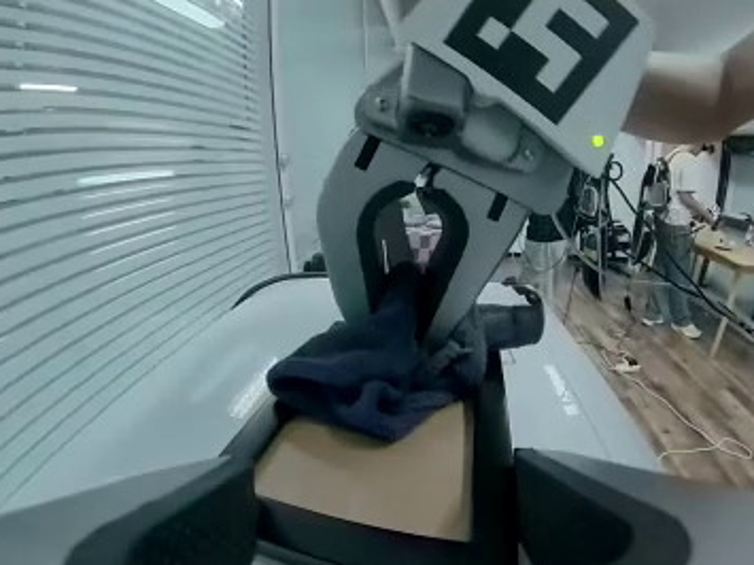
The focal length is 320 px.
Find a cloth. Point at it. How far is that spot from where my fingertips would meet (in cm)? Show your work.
Where the fingertips would meet: pixel (404, 437), depth ≈ 11.0 cm
Cloth: pixel (368, 377), depth ≈ 13.1 cm
Forward = object depth - fingertip depth = 13.1 - 11.0 = 2.1 cm
Right of the fingertips ≈ -1.4 cm
Down from the fingertips ≈ -1.7 cm
Straight-line distance = sqrt(forward^2 + right^2 + down^2) = sqrt(2.1^2 + (-1.4)^2 + (-1.7)^2) = 3.0 cm
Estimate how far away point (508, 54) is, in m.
0.09
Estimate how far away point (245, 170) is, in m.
0.63
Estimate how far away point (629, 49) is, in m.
0.08
